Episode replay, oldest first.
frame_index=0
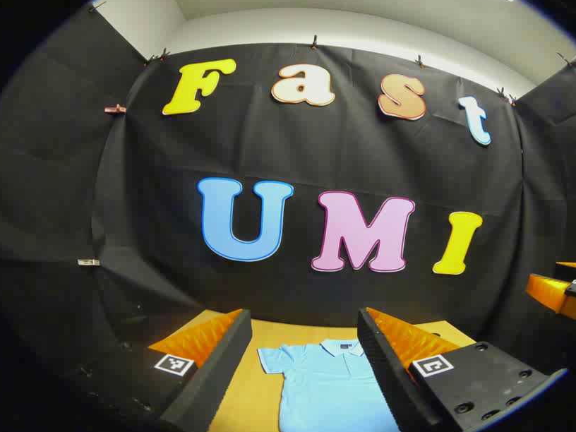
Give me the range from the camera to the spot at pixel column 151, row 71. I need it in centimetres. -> About 76.8cm.
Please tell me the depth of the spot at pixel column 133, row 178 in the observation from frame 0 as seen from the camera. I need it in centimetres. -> About 75.4cm.
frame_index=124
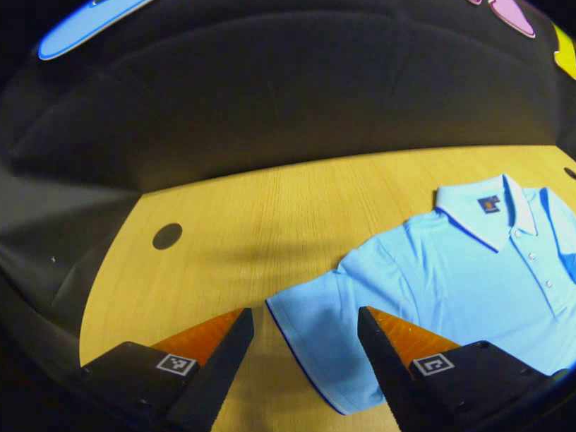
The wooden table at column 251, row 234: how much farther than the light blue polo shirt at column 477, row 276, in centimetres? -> About 11.5cm.
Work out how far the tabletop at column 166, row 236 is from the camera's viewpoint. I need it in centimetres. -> About 29.7cm.
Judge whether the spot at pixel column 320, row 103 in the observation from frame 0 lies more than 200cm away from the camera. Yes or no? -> No.
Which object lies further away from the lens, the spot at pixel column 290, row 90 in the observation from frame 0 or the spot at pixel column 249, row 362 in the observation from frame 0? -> The spot at pixel column 290, row 90 in the observation from frame 0.
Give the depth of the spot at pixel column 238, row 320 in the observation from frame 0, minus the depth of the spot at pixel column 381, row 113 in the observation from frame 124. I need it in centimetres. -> -11.8cm.
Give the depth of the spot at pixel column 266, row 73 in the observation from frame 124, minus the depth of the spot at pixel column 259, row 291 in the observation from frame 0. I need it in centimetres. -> -62.3cm.
